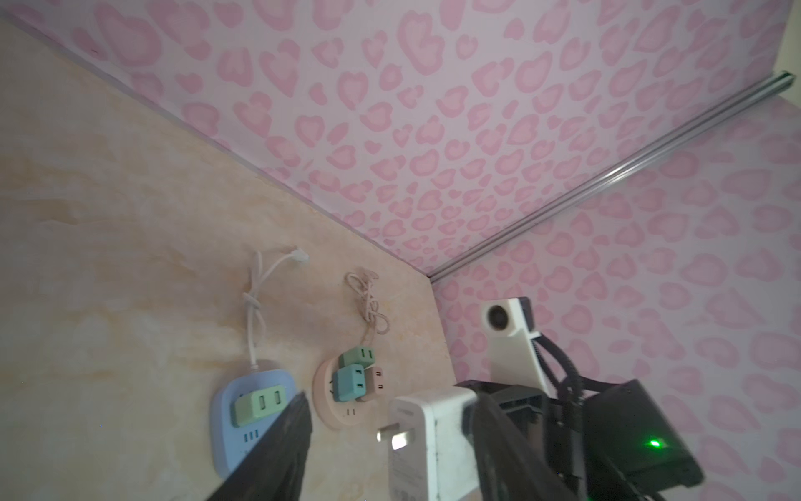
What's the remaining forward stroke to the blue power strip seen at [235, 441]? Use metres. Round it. 0.12
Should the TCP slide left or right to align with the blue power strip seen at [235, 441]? left
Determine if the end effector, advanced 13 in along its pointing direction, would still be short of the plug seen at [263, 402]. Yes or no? No
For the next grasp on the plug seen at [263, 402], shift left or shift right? left
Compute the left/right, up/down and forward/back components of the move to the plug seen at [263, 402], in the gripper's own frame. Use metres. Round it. left 0.13; down 0.18; forward 0.14
